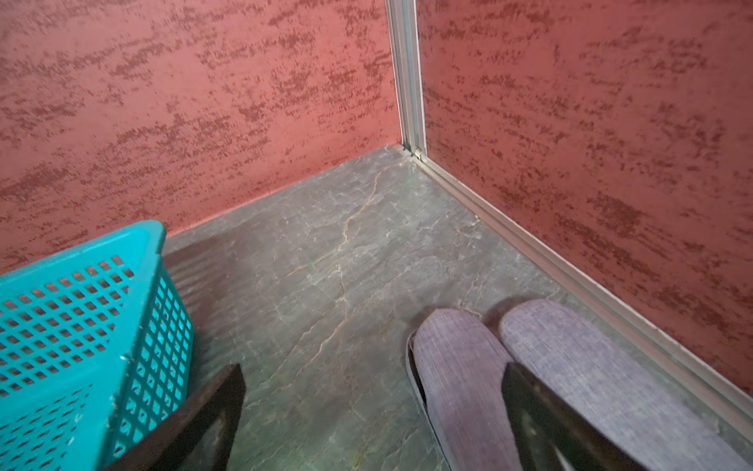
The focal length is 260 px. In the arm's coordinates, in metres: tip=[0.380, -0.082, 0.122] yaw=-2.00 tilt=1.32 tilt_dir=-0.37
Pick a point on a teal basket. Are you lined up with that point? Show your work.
Teal basket: at (98, 329)
Going straight down, the gripper lands at: (413, 456)
Gap right in the image ≈ -0.284 m
Gap up in the image ≈ 0.089 m
Image right, in the arm's axes = (cos(yaw), sin(yaw)) = (cos(-2.00), sin(-2.00)) = (-0.416, -0.909)
Image up, in the arm's axes = (-sin(yaw), cos(yaw)) = (0.909, -0.416)
Move = gap right × image right + gap up × image up = -0.284 × (-0.416, -0.909) + 0.089 × (0.909, -0.416) = (0.199, 0.221) m
Target = tip + move = (0.380, -0.082) + (0.199, 0.221) = (0.579, 0.139) m
Distance to move = √(0.199² + 0.221²) = 0.297 m
Lined up (within 0.02 m)? 0.297 ≥ 0.02, so no
